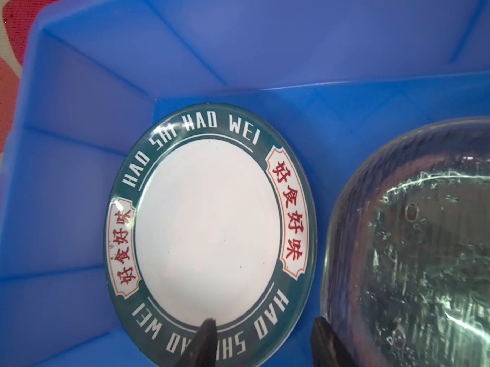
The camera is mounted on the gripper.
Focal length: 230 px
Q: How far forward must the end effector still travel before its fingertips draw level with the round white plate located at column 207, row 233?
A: Approx. 9.2cm
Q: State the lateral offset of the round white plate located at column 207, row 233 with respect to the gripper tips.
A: Left by 4.2cm
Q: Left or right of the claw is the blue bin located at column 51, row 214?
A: Left
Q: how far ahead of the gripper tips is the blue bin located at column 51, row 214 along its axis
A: Approx. 8.9cm
